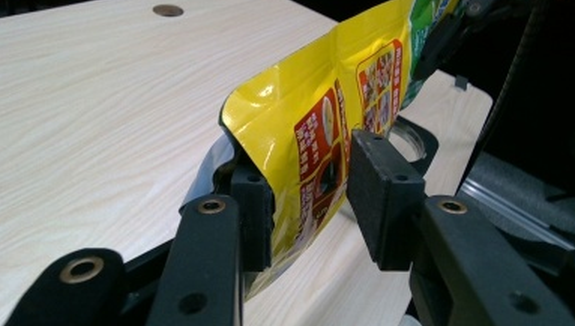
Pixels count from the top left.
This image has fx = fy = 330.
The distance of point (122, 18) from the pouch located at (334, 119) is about 510 mm.
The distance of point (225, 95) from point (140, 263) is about 360 mm.
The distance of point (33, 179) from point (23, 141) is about 52 mm.
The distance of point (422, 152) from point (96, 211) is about 278 mm.
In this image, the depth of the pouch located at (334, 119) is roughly 114 mm.
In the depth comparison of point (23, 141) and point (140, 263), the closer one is point (140, 263).
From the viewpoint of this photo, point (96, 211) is 271 mm away.
